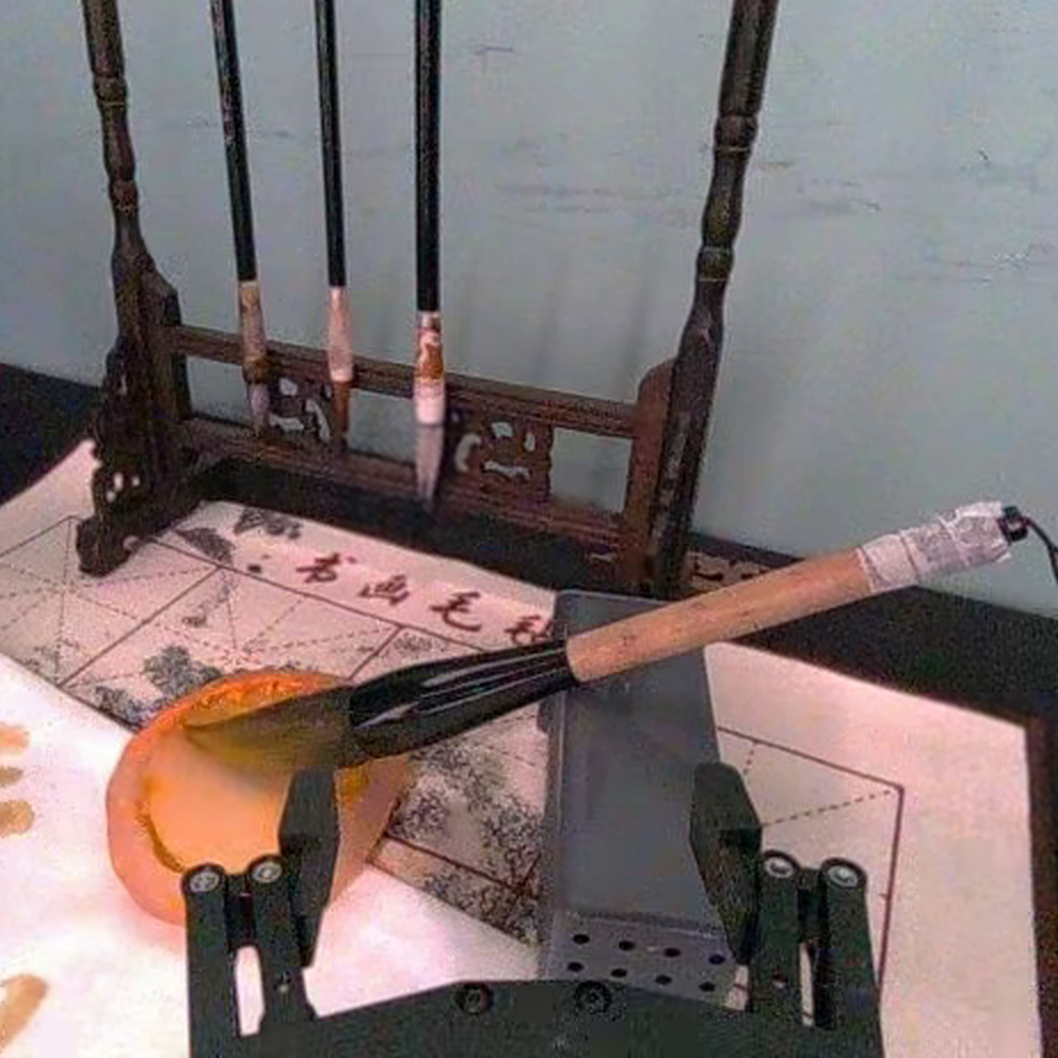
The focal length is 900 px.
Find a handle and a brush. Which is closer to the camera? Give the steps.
Handle: pixel (965, 538), depth ~ 20.4 cm
Brush: pixel (405, 709), depth ~ 26.5 cm
Depths: 20.4 < 26.5
Closer: handle
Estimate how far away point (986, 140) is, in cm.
34.4
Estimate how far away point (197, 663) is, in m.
0.370
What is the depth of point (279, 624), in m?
0.392
